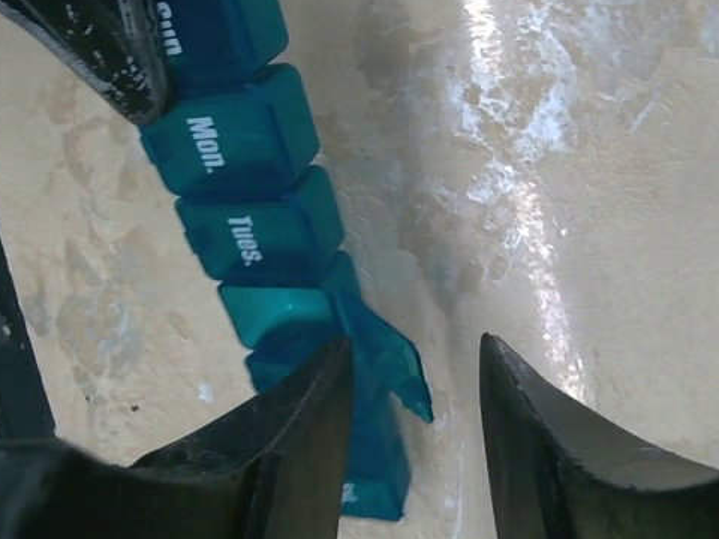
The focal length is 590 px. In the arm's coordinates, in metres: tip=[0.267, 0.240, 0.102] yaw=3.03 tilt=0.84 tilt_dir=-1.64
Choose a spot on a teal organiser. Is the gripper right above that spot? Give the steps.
Teal organiser: pixel (234, 148)
Spot straight below the gripper: (430, 312)
Error right in the image ≈ -0.044 m
Error up in the image ≈ 0.049 m
Image right, in the arm's axes = (cos(yaw), sin(yaw)) = (cos(3.03), sin(3.03)) = (-0.994, 0.111)
Image up, in the arm's axes = (-sin(yaw), cos(yaw)) = (-0.111, -0.994)
Move = error right · image right + error up · image up = -0.044 · (-0.994, 0.111) + 0.049 · (-0.111, -0.994) = (0.038, -0.054) m
New position = tip + move = (0.267, 0.240) + (0.038, -0.054) = (0.305, 0.186) m
Length of the move = √(0.038² + (-0.054)²) = 0.066 m
Lined up (within 0.02 m)? 0.066 ≥ 0.02, so no
